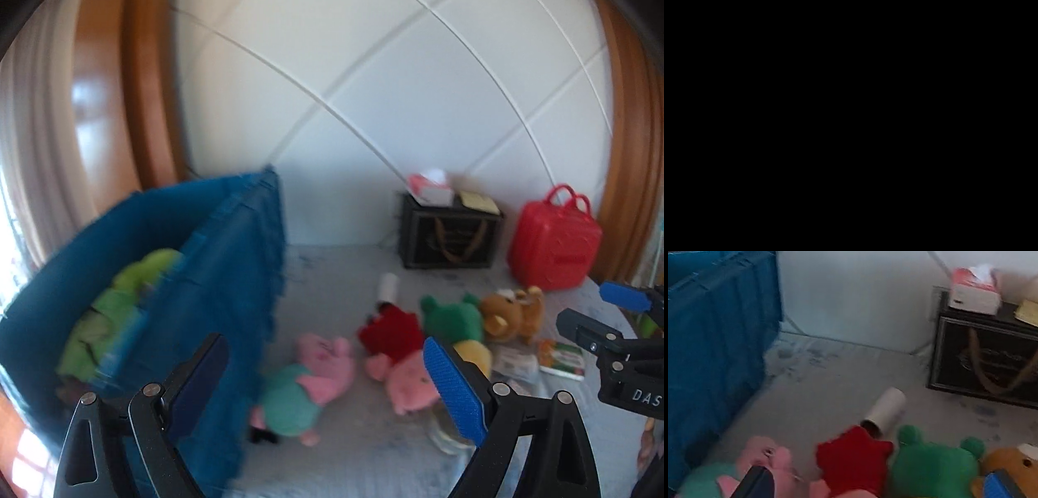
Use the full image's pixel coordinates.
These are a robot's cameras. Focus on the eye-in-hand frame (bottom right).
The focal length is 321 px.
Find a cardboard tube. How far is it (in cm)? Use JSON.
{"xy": [885, 411], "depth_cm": 56.2}
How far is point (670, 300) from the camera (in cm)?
32.9
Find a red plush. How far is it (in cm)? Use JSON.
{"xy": [854, 458], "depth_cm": 41.6}
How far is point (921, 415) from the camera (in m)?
0.604
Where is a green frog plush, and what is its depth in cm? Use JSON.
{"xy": [934, 471], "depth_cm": 38.4}
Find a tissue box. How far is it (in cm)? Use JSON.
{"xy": [973, 286], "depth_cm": 53.4}
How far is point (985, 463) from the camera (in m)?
0.412
